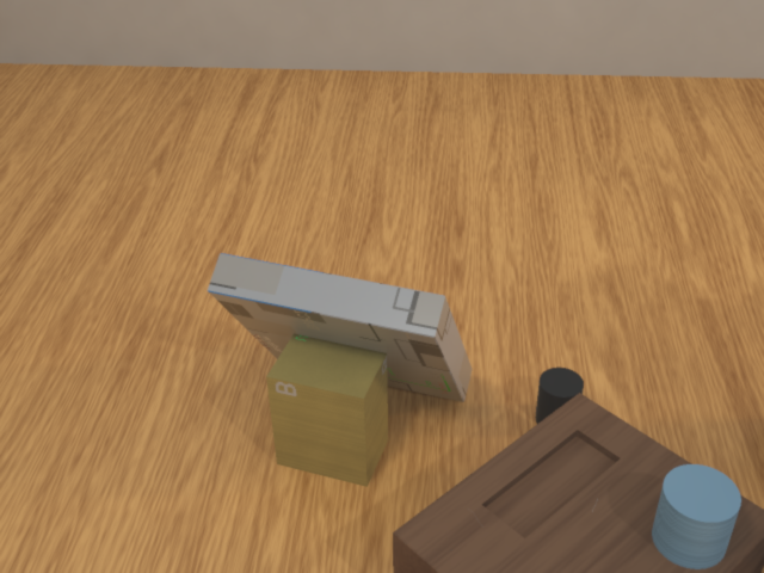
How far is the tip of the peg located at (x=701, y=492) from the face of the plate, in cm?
2.6 centimeters.

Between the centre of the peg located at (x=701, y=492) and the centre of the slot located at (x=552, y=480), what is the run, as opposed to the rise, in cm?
5.6 centimeters.

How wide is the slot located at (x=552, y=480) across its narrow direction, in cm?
2.3 centimeters.

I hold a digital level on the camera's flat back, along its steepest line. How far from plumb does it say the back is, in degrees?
37°.

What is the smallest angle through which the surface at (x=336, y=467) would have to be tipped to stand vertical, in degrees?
0°.

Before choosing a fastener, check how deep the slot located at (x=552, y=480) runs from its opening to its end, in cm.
0.4 centimeters.

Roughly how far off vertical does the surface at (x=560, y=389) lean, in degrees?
89°.

